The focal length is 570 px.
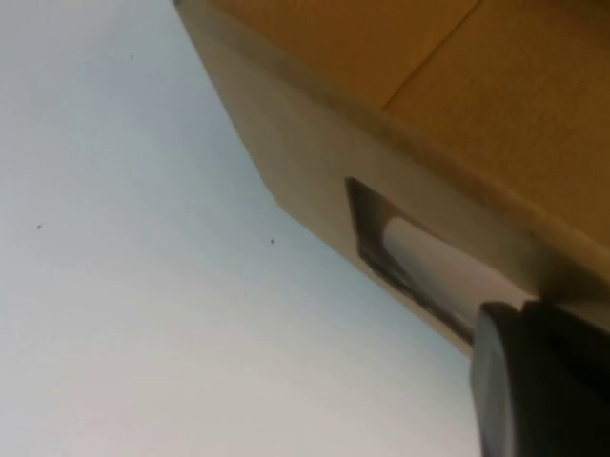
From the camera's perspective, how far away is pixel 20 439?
1.209 ft

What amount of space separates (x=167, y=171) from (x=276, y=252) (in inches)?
4.43

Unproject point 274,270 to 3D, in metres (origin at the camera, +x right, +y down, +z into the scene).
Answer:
(-0.016, 0.025, 0.402)

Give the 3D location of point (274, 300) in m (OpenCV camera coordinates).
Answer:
(-0.015, 0.045, 0.393)

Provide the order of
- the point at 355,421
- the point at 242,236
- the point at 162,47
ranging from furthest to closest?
the point at 162,47, the point at 242,236, the point at 355,421

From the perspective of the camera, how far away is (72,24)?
521mm

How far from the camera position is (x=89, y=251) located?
42.2cm

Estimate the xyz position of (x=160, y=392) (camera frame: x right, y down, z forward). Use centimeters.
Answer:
(-8.8, 10.2, 37.3)

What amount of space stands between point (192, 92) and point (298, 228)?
156 millimetres

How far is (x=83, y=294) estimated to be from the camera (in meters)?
0.408

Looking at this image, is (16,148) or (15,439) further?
(16,148)

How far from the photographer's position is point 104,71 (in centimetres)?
49.5

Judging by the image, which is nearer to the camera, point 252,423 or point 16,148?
point 252,423

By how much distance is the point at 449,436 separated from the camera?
13.63 inches

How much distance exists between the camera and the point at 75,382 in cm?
38.1

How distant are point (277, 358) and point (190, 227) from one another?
0.119 m

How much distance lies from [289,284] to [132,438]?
0.456 ft

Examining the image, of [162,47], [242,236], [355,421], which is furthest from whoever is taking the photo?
[162,47]

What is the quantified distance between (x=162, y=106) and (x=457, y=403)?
318 mm

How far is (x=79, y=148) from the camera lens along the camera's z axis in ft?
1.518

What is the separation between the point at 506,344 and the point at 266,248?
32.3 centimetres

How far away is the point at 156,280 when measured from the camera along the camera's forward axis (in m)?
0.408

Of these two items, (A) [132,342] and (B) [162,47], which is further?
(B) [162,47]
